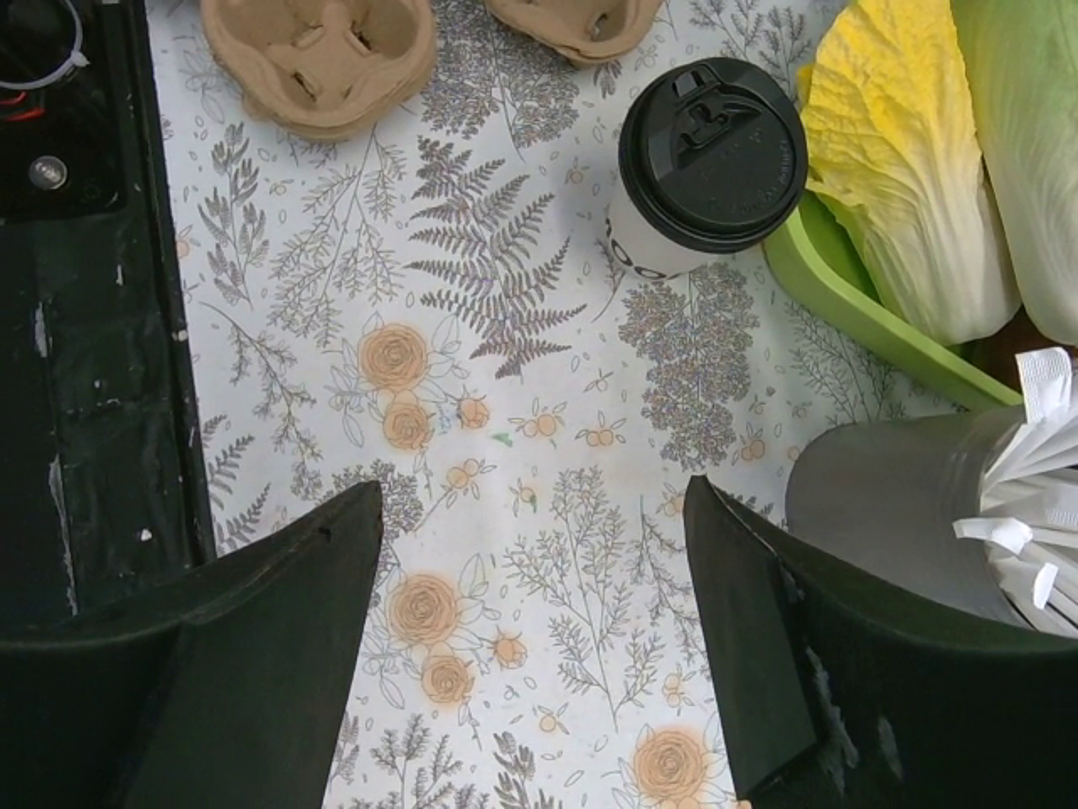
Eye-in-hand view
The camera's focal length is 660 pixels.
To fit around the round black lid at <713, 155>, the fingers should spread 8.6 centimetres.
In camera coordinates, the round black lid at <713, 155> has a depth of 29.8 centimetres.
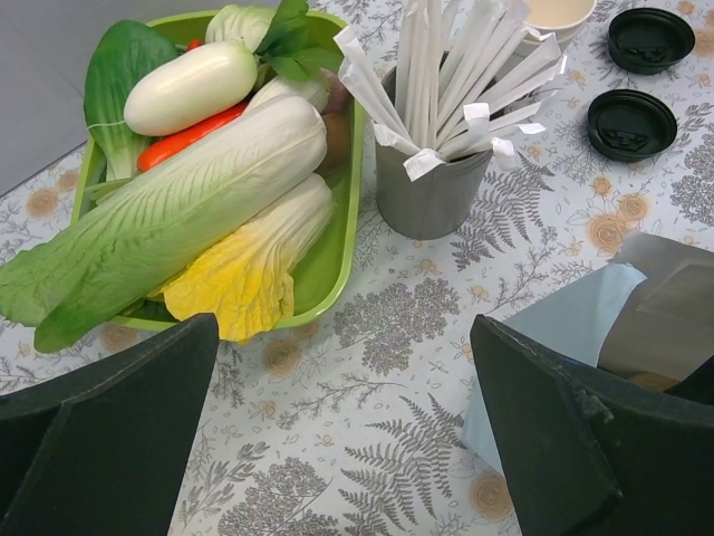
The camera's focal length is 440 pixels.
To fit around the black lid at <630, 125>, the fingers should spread 9.1 centimetres.
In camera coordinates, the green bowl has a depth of 46.6 centimetres.
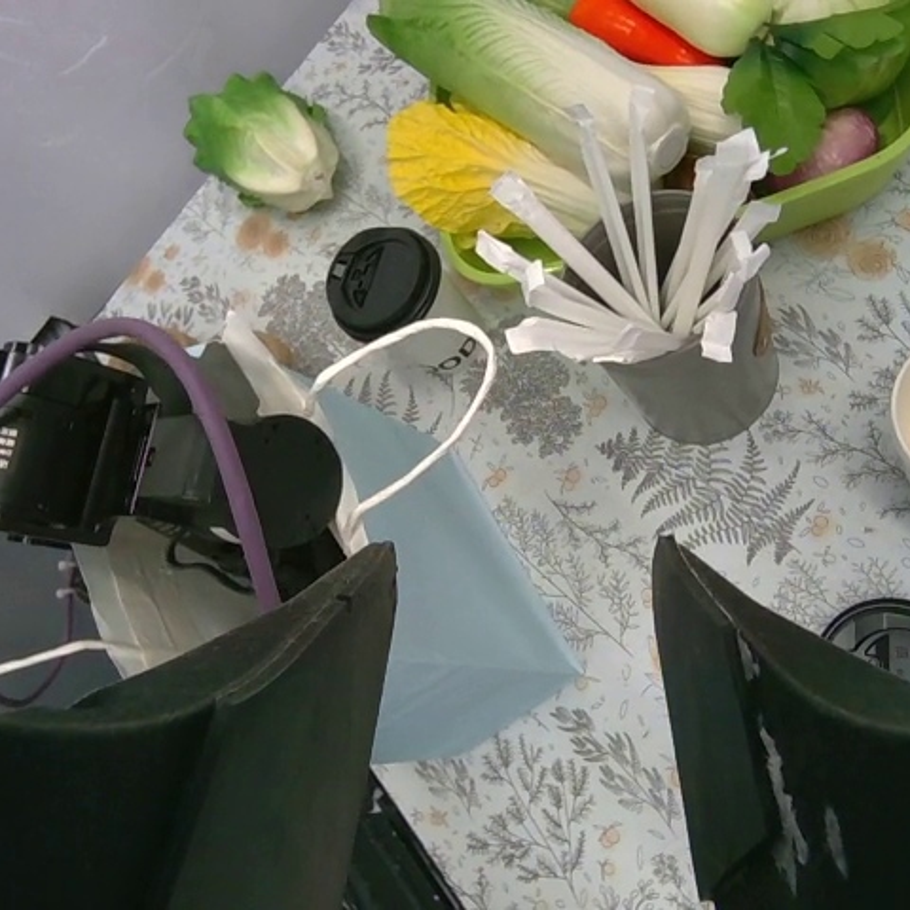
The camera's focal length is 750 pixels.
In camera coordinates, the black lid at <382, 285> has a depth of 52.9 centimetres.
